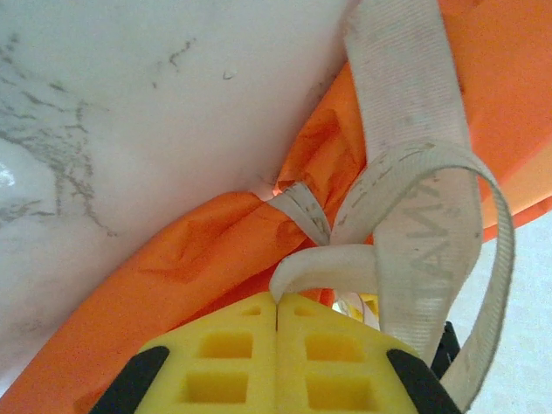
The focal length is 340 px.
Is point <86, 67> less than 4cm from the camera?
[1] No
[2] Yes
[1] No
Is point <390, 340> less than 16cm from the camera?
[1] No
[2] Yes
[2] Yes
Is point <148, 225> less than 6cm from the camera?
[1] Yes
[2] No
[2] No
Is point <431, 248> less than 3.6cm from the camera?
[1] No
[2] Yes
[1] No
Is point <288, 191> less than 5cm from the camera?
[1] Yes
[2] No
[2] No
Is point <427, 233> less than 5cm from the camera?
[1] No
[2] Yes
[1] No
